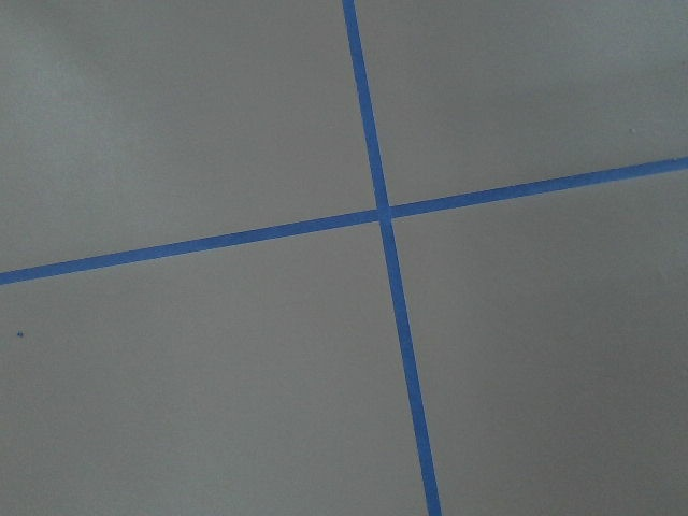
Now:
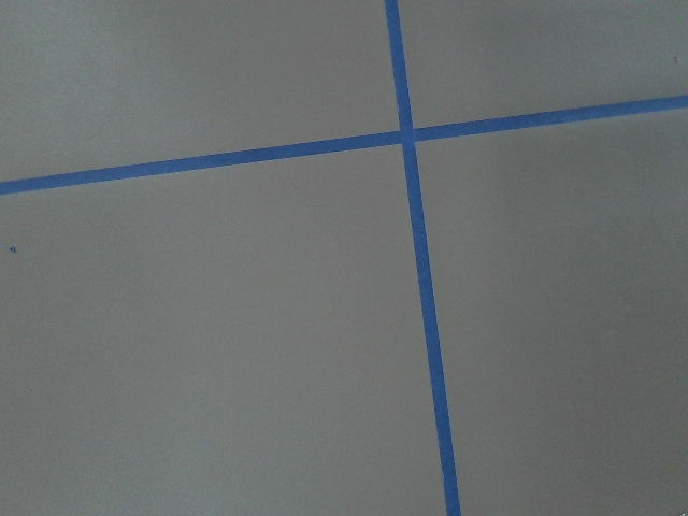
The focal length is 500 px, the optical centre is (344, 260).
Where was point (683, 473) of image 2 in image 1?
out of view
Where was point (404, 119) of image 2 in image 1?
[380, 198]
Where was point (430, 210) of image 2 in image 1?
[408, 282]
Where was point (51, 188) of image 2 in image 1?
[52, 276]
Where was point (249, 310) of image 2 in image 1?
[242, 384]
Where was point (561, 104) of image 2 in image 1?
[526, 178]
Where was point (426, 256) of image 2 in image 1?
[407, 326]
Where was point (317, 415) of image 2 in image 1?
[311, 484]
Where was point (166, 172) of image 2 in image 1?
[159, 257]
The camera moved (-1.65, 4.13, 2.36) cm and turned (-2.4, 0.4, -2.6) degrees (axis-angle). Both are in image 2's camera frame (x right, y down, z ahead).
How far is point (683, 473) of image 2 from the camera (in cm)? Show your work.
In image 1: out of view, so can't triangulate
Depth by eye ≈ 36.1 cm
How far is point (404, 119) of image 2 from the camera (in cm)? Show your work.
In image 1: (380, 198)
Lens distortion: small
Corrected for the turn = (380, 198) rotated by (2.4, -0.4, 2.6) degrees = (380, 178)
Disparity in y = 178 - 119 = 59 px
Pixels from centre = 178 - 260 = -82 px
Depth = (focal length · move down - pixels from centre · move ahead) / disparity = (500 · 4.13 - (-82) · 2.36) / 59 = (2065 - (-193.52)) / 59 = 2258.52 / 59 = 38.3 cm
